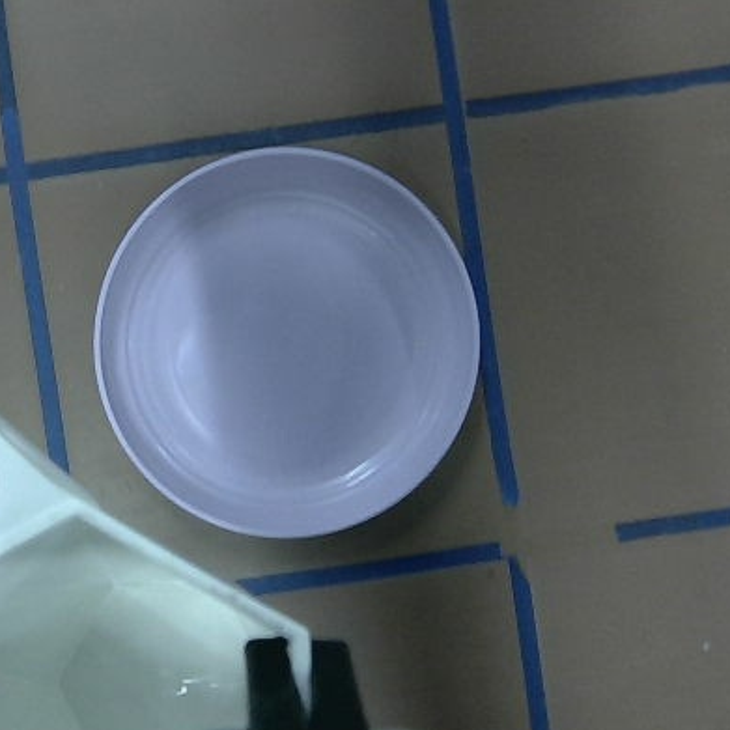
What's the minimum gripper opening that fits around the plate, in centimeters?
20.1 centimeters
